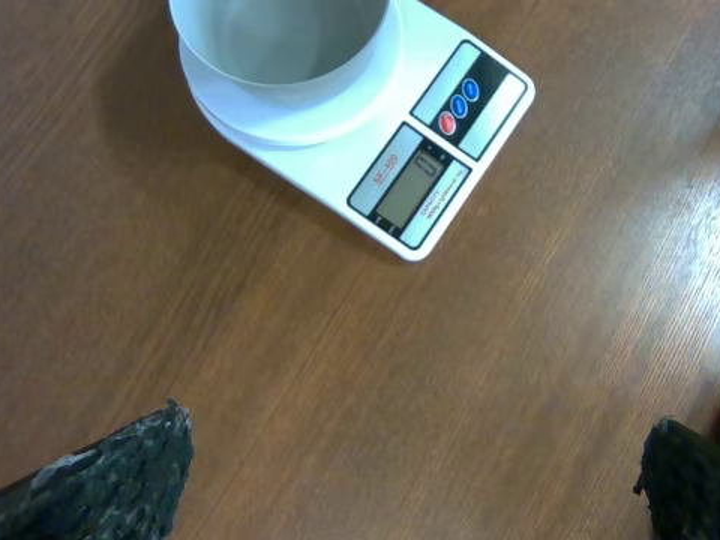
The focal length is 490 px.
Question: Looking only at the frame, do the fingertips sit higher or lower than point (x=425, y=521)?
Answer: higher

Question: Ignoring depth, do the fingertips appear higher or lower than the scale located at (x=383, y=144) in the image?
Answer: lower

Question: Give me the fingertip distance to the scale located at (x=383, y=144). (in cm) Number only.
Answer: 25.1

